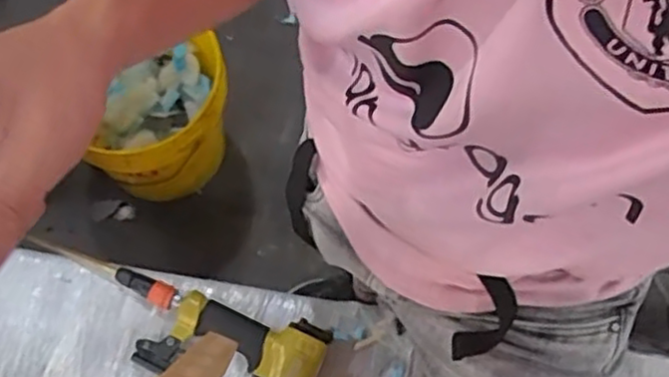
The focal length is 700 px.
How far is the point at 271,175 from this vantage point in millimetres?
1529

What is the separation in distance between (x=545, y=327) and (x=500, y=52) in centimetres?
37.0

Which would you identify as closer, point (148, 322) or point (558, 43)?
point (558, 43)

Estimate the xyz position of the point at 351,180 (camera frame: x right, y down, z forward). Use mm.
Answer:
(12, -6, 531)

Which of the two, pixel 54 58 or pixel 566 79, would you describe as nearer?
pixel 566 79

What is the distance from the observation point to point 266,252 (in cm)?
145.0

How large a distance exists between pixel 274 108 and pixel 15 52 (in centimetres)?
131.9

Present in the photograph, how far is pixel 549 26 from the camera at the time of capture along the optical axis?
223mm

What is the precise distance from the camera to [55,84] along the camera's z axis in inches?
10.07

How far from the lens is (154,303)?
0.802 m

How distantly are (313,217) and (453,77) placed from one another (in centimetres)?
38.8

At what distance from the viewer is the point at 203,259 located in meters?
1.372

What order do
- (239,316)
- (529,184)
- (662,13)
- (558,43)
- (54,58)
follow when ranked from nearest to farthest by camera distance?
1. (662,13)
2. (558,43)
3. (54,58)
4. (529,184)
5. (239,316)

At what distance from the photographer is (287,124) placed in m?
1.583

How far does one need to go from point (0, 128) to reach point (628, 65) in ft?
0.674

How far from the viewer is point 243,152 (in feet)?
4.919

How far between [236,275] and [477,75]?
3.890ft

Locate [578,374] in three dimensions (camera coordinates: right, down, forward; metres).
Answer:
(0.190, 0.146, 0.569)

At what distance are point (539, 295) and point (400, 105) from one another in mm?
257

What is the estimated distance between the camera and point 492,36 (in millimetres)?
253

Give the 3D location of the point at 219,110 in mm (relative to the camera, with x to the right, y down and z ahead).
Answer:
(-200, -135, 1212)

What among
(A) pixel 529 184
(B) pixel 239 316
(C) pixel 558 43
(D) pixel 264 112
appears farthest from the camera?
(D) pixel 264 112
